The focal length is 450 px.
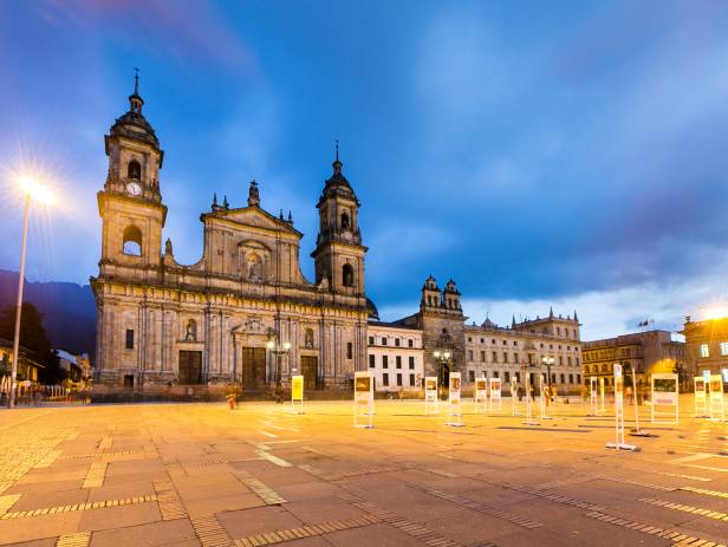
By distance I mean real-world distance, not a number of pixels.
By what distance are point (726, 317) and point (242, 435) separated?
84407 millimetres

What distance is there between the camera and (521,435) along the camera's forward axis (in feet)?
47.4

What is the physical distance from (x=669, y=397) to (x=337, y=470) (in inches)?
521

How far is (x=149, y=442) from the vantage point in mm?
12508

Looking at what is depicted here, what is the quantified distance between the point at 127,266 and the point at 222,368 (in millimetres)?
13535

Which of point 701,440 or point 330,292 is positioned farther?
point 330,292

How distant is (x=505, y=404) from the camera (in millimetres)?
40406

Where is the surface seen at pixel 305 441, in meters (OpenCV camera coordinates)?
(-1.67, 4.79, 12.97)

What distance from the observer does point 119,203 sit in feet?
144

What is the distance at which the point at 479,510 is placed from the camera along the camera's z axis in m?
5.88

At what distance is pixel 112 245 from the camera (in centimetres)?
4309

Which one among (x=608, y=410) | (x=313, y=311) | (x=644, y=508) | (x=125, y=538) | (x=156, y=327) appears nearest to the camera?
(x=125, y=538)

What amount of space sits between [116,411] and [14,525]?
23.1 m

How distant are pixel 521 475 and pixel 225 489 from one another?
16.6ft

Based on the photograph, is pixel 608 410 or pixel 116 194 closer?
pixel 608 410

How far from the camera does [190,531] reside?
5.12 metres

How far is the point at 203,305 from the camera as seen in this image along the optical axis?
1854 inches

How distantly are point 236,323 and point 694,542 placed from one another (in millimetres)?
47219

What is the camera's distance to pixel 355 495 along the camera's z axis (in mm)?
6695

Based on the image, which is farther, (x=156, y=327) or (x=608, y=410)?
(x=156, y=327)

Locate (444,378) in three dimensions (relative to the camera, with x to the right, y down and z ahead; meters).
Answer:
(12.47, 16.21, 70.00)

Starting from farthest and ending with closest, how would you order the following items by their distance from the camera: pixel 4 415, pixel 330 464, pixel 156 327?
pixel 156 327, pixel 4 415, pixel 330 464

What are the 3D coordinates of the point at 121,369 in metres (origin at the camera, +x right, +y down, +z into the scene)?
(-21.78, 8.59, 40.75)
